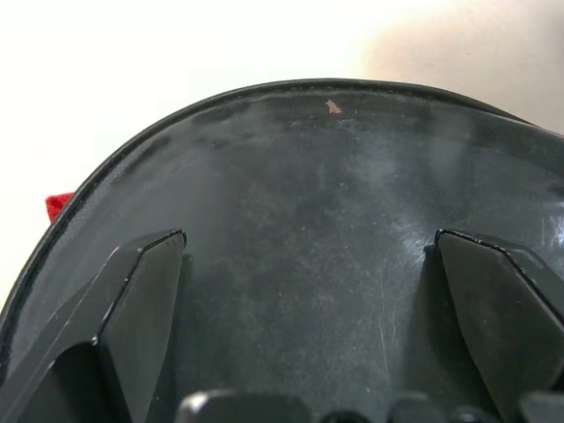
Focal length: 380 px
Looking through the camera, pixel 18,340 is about 93 millimetres away.
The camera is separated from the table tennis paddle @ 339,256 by 107 millimetres.
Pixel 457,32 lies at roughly 178 millimetres from the camera.
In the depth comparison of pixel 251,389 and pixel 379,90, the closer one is pixel 251,389.
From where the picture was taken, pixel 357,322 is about 97 millimetres away.
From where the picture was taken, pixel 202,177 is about 123 millimetres away.
